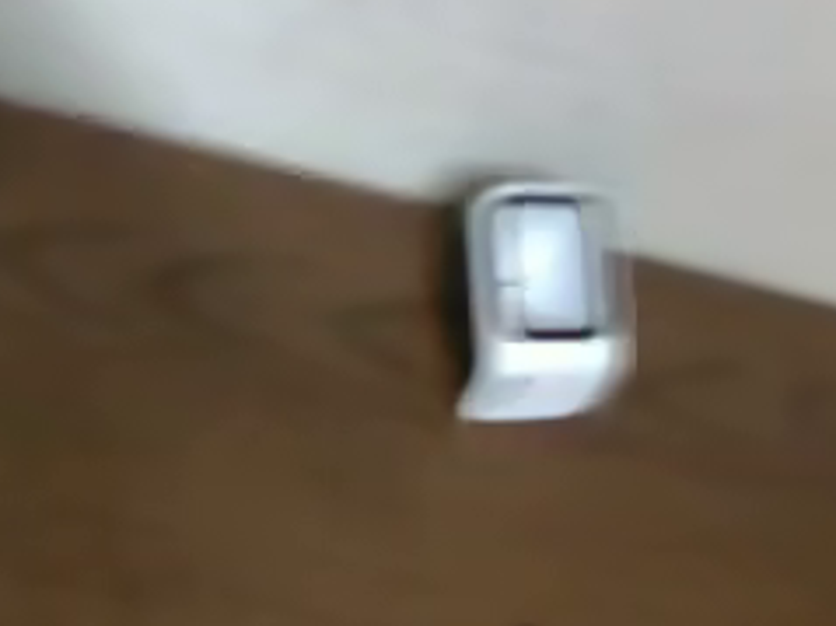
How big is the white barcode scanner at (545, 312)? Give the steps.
Actual size ≈ 13.6 cm
Edges: (545, 183), (545, 417)
Size in the image = 417 - 183 = 234 px
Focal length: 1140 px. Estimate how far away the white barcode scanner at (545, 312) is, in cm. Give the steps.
Distance from the camera = focal length · actual size / size in the image = 1140 · 13.6 / 234 = 66.3 cm
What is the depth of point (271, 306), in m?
0.666
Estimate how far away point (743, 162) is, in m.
0.693
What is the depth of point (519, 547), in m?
0.662
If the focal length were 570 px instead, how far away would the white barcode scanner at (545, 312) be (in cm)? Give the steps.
Distance from the camera = focal length · actual size / size in the image = 570 · 13.6 / 234 = 33.1 cm
